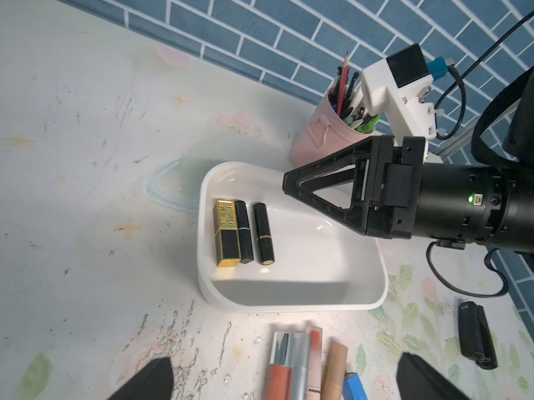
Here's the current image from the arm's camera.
In the gripper's frame, what is the left/right and up/down move toward the pink pen cup at x=326, y=134? Answer: 6.4 centimeters to the right and 3.4 centimeters up
Question for the scene: gripper goes 50 centimeters ahead in its facing direction — is the pink pen cup at x=326, y=134 still beyond it? Reply YES or NO. Answer: NO
